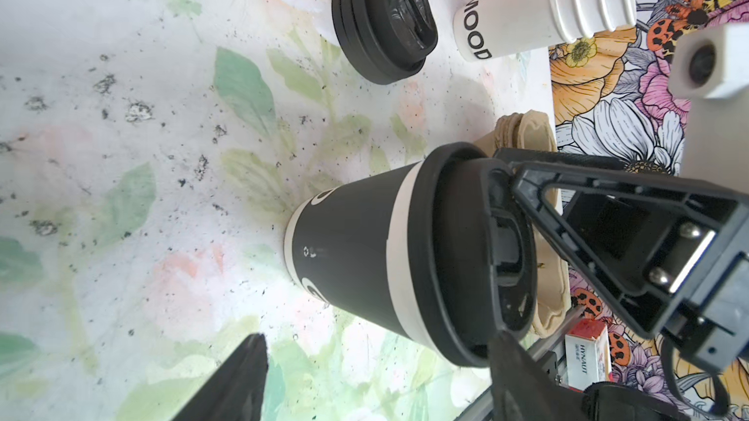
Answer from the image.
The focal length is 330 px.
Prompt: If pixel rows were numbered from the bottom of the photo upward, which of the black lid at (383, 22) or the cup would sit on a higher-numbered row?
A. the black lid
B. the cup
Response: A.

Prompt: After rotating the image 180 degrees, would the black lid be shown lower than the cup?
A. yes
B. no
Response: A.

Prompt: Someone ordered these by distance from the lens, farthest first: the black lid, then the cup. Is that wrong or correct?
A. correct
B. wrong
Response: A.

